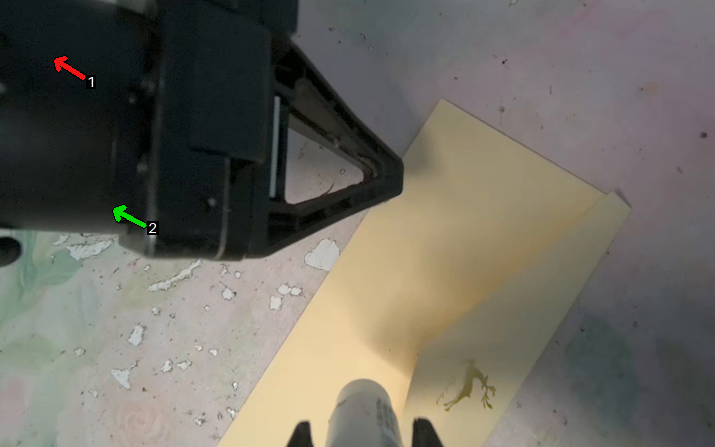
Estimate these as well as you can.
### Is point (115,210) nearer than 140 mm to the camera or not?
Yes

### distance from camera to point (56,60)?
75 mm

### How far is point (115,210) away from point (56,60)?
31 mm

